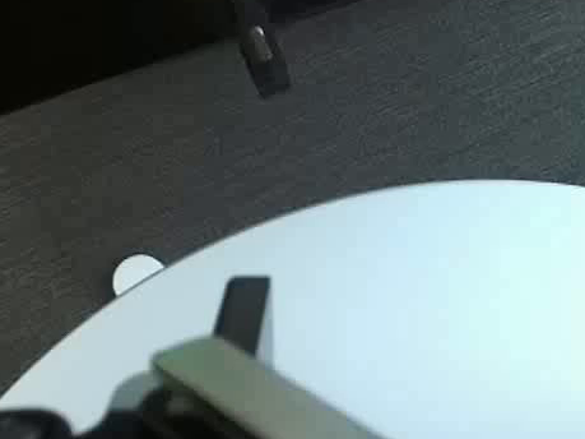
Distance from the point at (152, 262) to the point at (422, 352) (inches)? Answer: 31.0 inches
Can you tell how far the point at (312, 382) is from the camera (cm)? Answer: 69.6 centimeters
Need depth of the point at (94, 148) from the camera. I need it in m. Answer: 1.396 meters
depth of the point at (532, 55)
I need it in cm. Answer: 141.0 centimeters
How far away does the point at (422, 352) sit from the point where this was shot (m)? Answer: 0.695 meters
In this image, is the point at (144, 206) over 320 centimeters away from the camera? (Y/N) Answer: N
